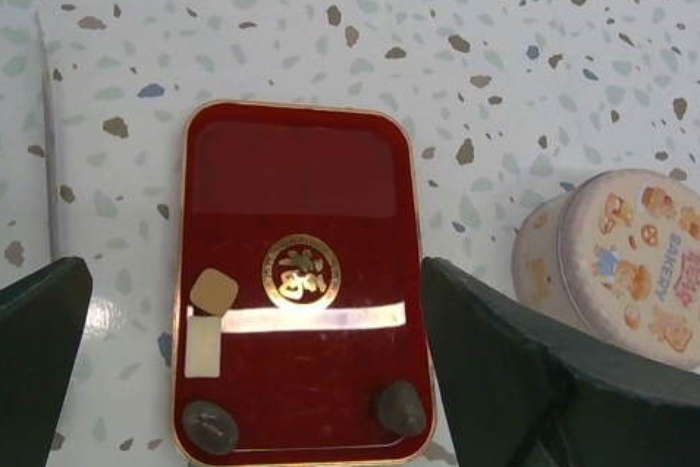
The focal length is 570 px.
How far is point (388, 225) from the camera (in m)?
0.420
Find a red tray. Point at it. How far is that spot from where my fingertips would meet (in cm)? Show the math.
Where the fingertips would meet: at (252, 268), depth ≈ 14.8 cm
Red tray: at (282, 179), depth ≈ 41.9 cm
Forward = object depth − fingertip depth = 41.9 − 14.8 = 27.1 cm
Right of the fingertips ≈ 0.7 cm
Down from the fingertips ≈ -2.0 cm
Straight-line distance = √(forward² + right² + down²) = √(27.1² + 0.7² + (-2.0)²) = 27.2 cm
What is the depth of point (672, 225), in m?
0.384
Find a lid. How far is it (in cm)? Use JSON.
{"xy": [650, 263], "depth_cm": 37.0}
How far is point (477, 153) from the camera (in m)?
0.459
